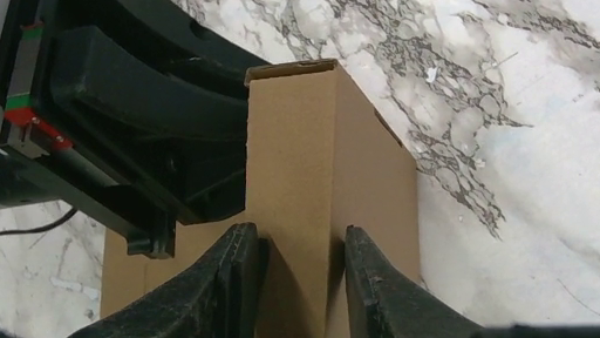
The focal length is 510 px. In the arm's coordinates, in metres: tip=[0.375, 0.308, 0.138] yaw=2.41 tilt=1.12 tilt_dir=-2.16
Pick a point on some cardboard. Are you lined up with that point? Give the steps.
Cardboard: pixel (332, 168)
Where the gripper would land if lowered vertically: (301, 236)
Gap right in the image ≈ 0.010 m
Gap up in the image ≈ 0.019 m
Image right, in the arm's axes = (cos(yaw), sin(yaw)) = (cos(2.41), sin(2.41)) = (-0.744, 0.668)
Image up, in the arm's axes = (-sin(yaw), cos(yaw)) = (-0.668, -0.744)
Move = gap right × image right + gap up × image up = 0.010 × (-0.744, 0.668) + 0.019 × (-0.668, -0.744) = (-0.020, -0.007) m
New position = tip + move = (0.375, 0.308) + (-0.020, -0.007) = (0.355, 0.301) m
Length of the move = √((-0.020)² + (-0.007)²) = 0.021 m
Lined up (within 0.02 m)? 0.021 ≥ 0.02, so no
